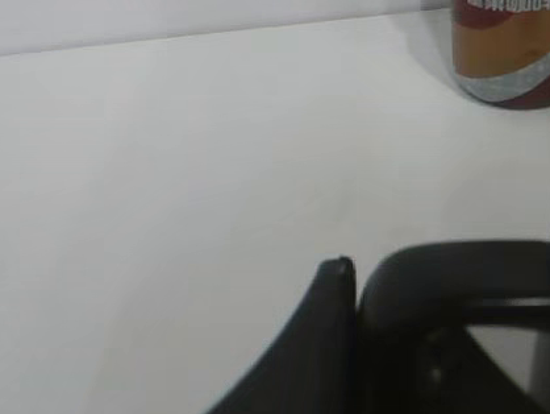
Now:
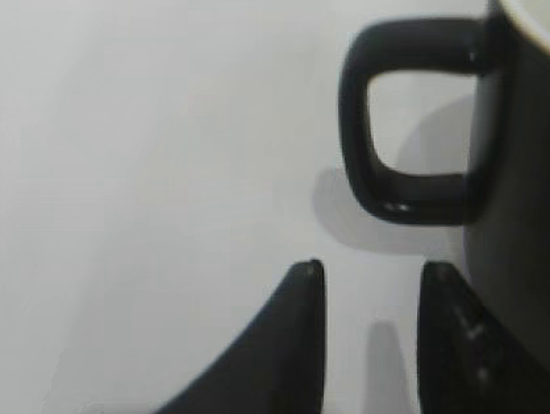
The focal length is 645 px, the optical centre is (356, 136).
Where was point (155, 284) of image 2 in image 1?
out of view
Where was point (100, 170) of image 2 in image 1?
[89, 362]
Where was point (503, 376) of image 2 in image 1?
on the gripper
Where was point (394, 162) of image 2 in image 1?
hidden
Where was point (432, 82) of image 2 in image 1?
hidden
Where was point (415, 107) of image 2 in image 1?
hidden
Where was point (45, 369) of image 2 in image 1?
out of view
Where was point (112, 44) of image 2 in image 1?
[121, 184]
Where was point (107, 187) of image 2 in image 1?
[94, 389]
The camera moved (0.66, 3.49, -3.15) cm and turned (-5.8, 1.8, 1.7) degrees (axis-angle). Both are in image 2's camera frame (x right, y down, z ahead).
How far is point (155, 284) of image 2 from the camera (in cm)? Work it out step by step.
Match in image 1: out of view, so can't triangulate
Depth ≈ 17.7 cm
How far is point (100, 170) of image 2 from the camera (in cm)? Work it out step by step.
Match in image 1: (89, 362)
Lens distortion: small
Without the rotation = (89, 362) rotated by (5.8, -1.8, -1.7) degrees = (79, 301)
Parallax in y = 301 - 170 = 131 px
Pixels from centre = 301 - 136 = 165 px
Depth = (focal length × move down - pixels from centre × move ahead) / parallax = (645 × 3.49 - 165 × (-3.15)) / 131 = (2251.05 - (-519.75)) / 131 = 2770.8 / 131 = 21.2 cm
